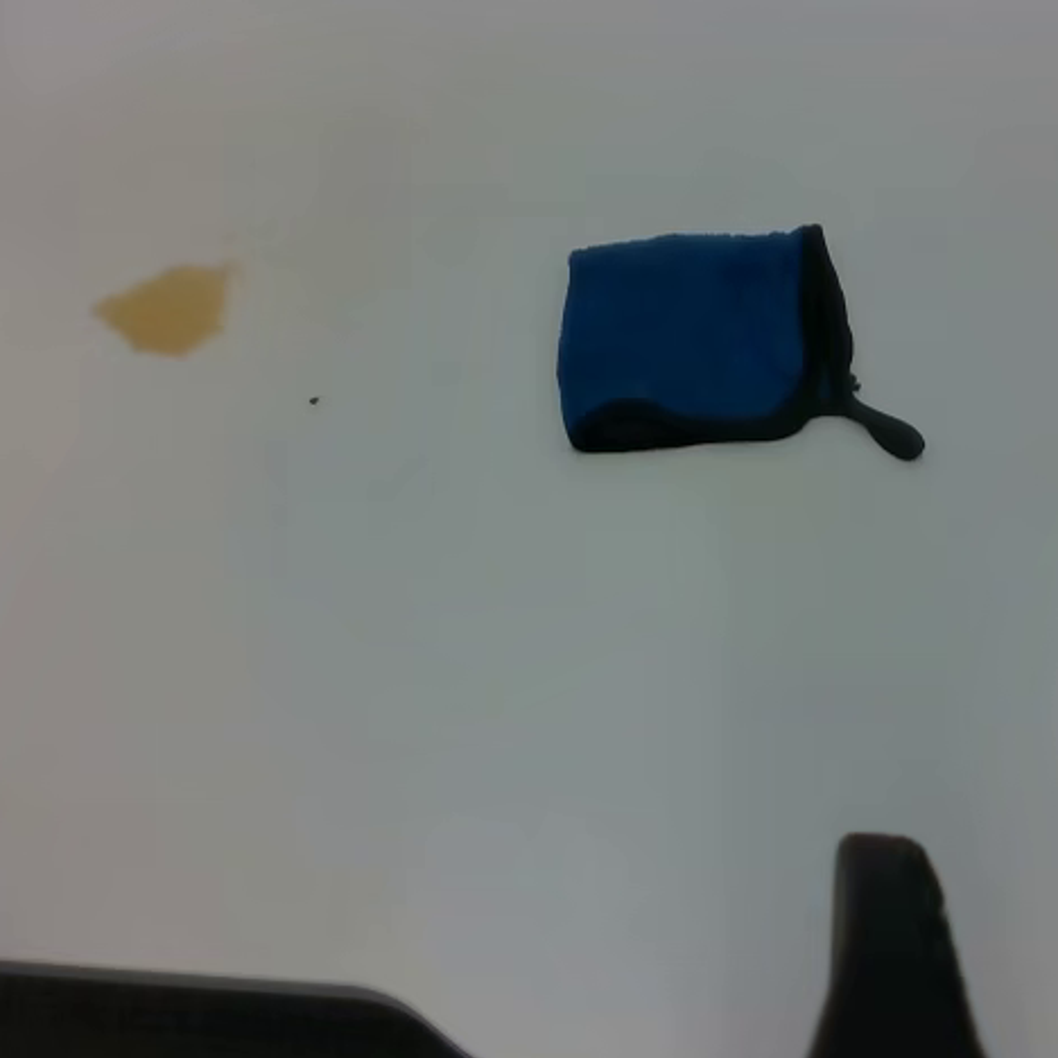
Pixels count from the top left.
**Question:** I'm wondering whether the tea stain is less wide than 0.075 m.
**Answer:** yes

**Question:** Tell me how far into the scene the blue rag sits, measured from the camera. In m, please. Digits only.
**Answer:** 0.592

